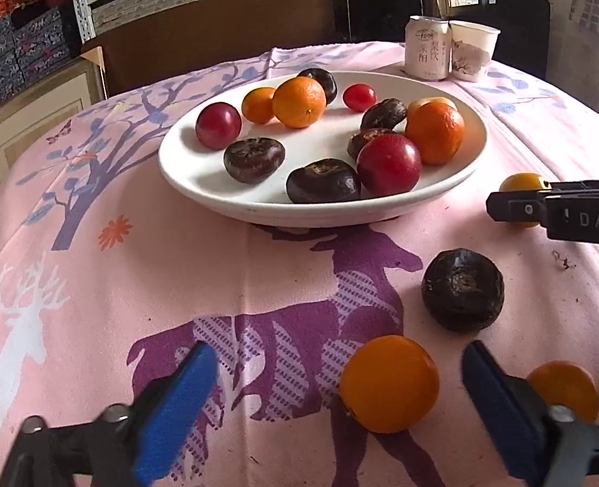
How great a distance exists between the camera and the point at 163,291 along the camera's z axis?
0.181 meters

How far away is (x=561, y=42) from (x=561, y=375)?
1.701m

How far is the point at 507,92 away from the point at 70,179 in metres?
0.548

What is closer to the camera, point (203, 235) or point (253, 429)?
point (253, 429)

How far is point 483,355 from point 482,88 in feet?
1.362

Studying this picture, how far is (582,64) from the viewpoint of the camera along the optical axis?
0.913 m

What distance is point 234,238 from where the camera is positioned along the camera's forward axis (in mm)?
204

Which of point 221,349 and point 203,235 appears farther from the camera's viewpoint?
point 203,235

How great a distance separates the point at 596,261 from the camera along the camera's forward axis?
0.152m

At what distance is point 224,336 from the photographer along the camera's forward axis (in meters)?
0.157

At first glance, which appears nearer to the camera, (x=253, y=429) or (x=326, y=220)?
(x=253, y=429)

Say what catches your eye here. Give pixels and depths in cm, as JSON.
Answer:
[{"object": "orange", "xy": [388, 383], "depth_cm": 10.3}]

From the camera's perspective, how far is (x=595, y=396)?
0.078 metres

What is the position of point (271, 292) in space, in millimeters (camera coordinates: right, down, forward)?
(-15, 25, 172)

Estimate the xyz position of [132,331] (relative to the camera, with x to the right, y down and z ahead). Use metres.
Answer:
(-0.093, 0.047, 0.163)

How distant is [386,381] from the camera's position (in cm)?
10.4

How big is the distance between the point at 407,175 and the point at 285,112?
136 mm

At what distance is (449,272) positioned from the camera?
14.2 cm
